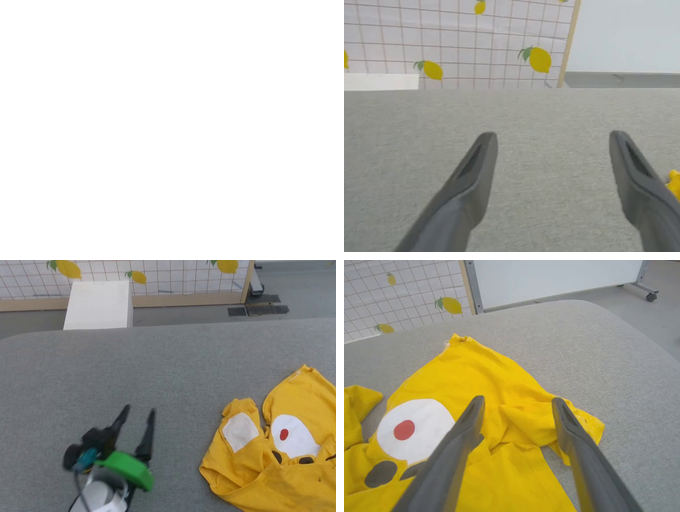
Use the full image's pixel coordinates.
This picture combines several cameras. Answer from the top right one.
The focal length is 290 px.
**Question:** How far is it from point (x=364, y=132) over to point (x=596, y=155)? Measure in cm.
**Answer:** Just about 24.0 cm.

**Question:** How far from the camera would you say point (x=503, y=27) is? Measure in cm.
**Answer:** The depth is 86.3 cm.

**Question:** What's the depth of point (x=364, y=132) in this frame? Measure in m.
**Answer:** Approximately 0.301 m.

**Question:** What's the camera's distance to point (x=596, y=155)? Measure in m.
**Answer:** It's 0.302 m away.

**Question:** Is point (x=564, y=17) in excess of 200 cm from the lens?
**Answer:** no

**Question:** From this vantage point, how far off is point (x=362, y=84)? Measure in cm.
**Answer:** About 81.8 cm from the camera.

